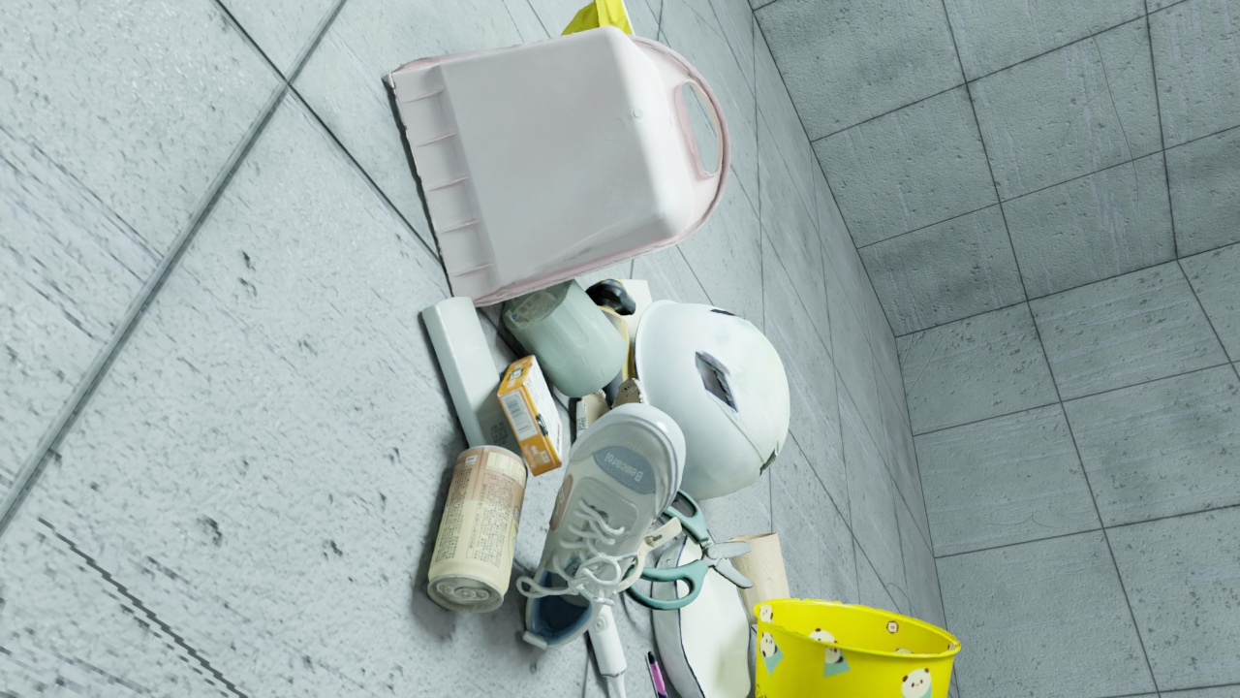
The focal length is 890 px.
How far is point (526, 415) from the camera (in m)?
0.753
